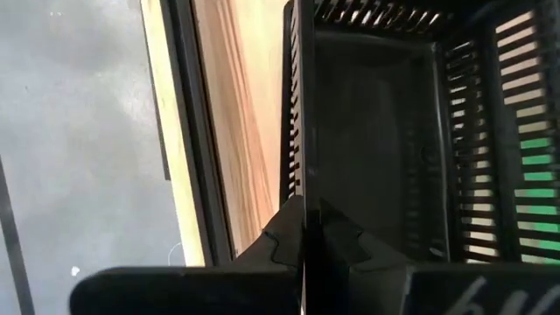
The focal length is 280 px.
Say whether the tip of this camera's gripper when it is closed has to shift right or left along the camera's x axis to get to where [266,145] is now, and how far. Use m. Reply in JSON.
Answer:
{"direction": "left", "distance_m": 0.023}

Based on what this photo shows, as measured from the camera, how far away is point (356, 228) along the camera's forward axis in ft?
0.248

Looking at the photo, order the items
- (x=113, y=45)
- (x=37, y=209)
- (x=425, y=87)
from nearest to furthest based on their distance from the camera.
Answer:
(x=425, y=87) < (x=113, y=45) < (x=37, y=209)

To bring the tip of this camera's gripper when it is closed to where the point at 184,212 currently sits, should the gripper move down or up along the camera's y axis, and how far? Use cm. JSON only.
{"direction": "down", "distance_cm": 2.4}

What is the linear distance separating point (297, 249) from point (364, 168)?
14.9cm

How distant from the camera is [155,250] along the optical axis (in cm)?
123.7

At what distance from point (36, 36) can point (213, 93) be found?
149.8 cm

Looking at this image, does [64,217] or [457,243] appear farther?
[64,217]

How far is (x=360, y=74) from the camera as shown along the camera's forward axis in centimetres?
20.8

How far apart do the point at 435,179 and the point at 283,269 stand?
8.16 inches

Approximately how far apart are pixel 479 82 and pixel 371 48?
0.078 meters

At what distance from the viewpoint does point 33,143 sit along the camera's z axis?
1266mm

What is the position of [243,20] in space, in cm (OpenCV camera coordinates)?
(-3.0, -11.0, 22.3)

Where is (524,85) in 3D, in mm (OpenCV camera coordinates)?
(151, -46, 174)

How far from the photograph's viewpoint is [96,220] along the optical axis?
1.259 m

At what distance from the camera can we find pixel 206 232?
0.228m

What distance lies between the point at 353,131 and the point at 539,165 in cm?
11.0

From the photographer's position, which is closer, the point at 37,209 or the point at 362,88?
the point at 362,88

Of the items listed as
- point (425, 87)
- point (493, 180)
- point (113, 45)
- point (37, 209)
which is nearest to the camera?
point (493, 180)

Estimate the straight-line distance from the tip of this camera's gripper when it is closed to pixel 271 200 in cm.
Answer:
12.7

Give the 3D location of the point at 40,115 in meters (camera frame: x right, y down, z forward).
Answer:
(-1.078, -0.195, 1.250)

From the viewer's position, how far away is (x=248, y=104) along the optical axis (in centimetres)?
22.9

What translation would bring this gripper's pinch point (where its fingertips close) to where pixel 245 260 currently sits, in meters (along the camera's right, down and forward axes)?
(-0.018, 0.002, -0.050)

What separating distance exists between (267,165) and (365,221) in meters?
0.087

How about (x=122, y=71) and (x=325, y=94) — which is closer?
(x=325, y=94)

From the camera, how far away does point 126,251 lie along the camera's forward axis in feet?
4.122

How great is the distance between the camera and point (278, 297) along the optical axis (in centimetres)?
3.6
